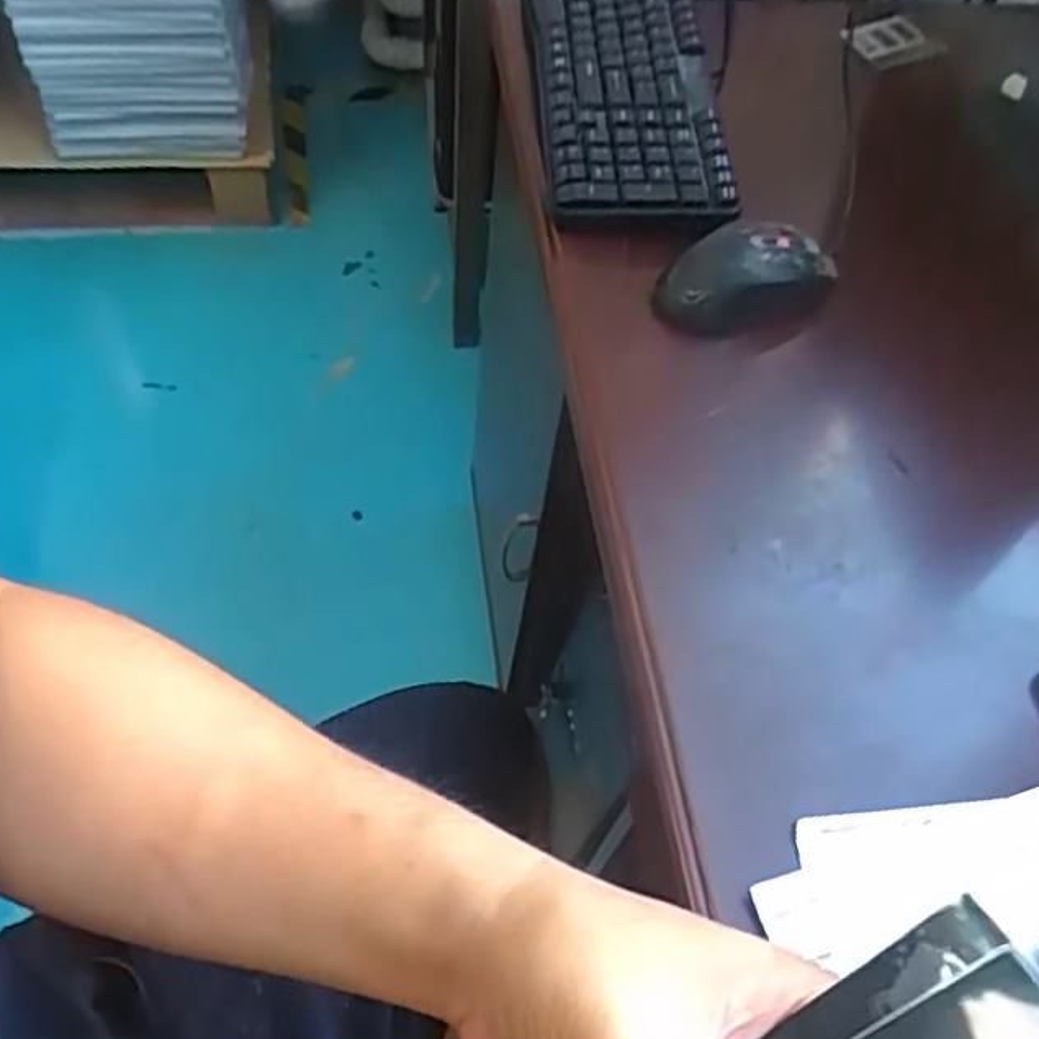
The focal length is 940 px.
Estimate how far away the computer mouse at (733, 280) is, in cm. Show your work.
Endpoints: (650, 305), (832, 258)
Physical size ≈ 11.3 cm
Size in the image = √((832 − 650)² + (305 − 258)²) = 188 px
Depth = focal length × physical size ÷ size in the image = 940 × 11.3 ÷ 188 = 56.5 cm
